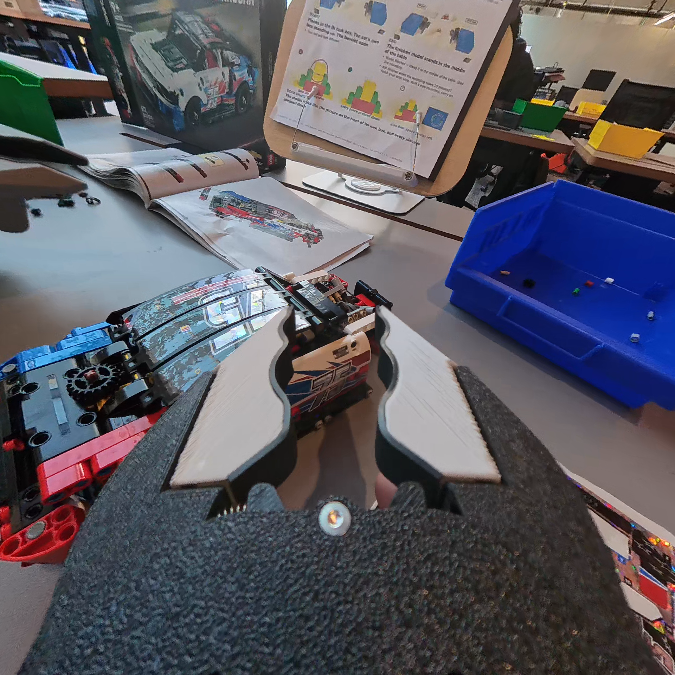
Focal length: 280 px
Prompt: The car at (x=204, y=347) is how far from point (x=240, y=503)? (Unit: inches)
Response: 4.0

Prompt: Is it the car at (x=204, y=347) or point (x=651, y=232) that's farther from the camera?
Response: point (x=651, y=232)

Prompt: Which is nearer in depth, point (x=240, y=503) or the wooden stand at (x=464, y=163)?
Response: point (x=240, y=503)

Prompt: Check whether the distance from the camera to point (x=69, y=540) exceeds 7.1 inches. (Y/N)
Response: N

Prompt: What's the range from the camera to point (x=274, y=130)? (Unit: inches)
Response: 18.9

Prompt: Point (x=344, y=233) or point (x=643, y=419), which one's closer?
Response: point (x=643, y=419)

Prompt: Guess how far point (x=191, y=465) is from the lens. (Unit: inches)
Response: 2.5

